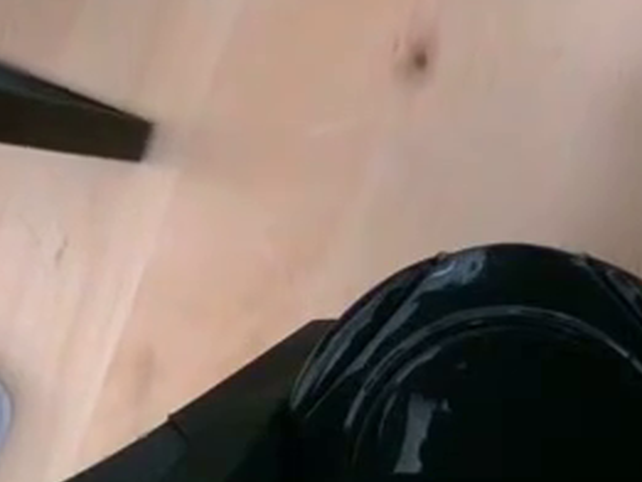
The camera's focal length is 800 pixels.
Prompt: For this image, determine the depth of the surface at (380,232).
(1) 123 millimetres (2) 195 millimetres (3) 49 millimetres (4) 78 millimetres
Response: (2)

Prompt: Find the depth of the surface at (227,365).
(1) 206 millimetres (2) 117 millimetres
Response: (1)

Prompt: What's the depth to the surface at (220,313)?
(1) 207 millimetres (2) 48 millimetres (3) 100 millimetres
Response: (1)

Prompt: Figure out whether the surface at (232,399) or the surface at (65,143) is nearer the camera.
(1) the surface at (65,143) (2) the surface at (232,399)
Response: (2)

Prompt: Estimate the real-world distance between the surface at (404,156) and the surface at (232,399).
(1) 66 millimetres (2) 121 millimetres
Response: (2)

